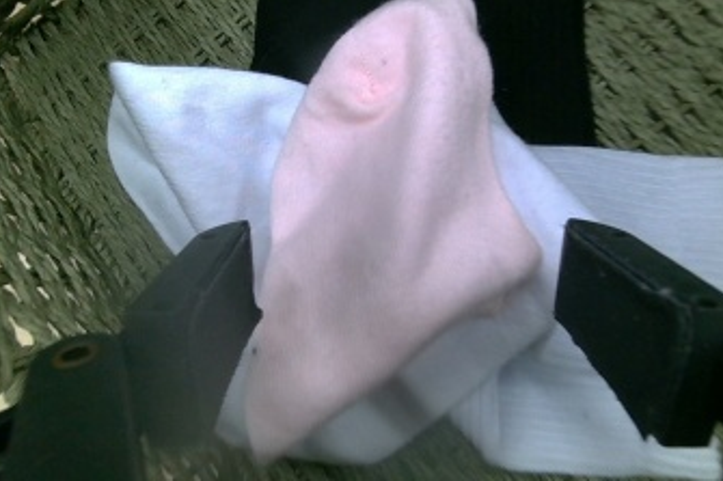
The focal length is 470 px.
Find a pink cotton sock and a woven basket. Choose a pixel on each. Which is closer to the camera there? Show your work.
Pink cotton sock: at (404, 253), depth ≈ 10.4 cm
Woven basket: at (33, 240), depth ≈ 14.6 cm
Comparison: 10.4 < 14.6
Closer to the camera: pink cotton sock
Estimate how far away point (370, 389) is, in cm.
10.2
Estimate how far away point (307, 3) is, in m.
0.173
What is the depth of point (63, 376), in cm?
5.9
